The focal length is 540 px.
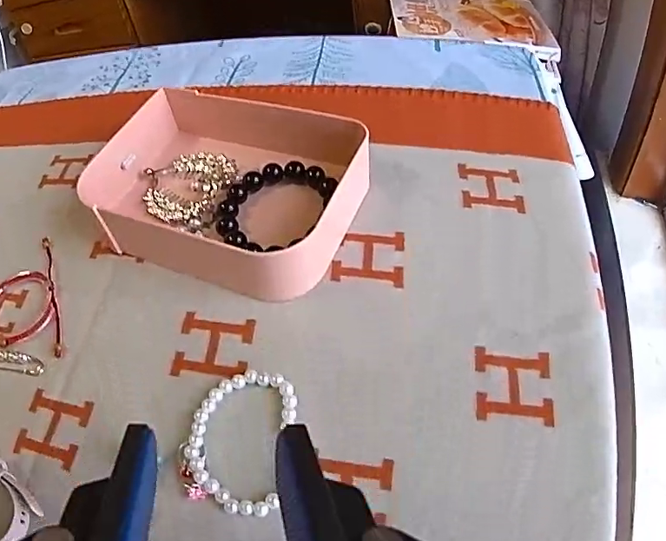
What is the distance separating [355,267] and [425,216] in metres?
0.064

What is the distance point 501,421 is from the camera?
0.268 m

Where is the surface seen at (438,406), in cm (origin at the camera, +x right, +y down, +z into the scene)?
(5.8, 7.1, 27.6)

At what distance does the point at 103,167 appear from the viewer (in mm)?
355

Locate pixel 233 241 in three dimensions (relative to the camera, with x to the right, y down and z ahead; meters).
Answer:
(-0.064, -0.018, 0.336)

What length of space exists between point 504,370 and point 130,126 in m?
0.308

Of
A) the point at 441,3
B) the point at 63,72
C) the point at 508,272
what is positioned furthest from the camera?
the point at 441,3

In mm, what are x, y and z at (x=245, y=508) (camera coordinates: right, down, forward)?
(-40, 119, 244)

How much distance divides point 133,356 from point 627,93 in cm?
88.6

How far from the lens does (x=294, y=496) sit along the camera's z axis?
3.70 inches

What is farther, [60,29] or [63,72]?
[60,29]

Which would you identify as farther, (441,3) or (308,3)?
(308,3)

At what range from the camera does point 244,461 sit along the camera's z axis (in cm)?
26.2

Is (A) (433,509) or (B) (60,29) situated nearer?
(A) (433,509)

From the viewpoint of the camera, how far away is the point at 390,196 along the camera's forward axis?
1.208 ft

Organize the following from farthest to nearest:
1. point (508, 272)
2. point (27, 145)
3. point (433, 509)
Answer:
1. point (27, 145)
2. point (508, 272)
3. point (433, 509)

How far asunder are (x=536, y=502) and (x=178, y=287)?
25.0 cm

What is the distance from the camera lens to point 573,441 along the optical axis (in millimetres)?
258

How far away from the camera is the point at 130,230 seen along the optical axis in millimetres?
322

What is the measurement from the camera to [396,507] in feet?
0.800

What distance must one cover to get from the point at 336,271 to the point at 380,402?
0.091 m

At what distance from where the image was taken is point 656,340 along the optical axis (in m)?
0.684

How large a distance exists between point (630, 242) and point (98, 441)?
83.9cm
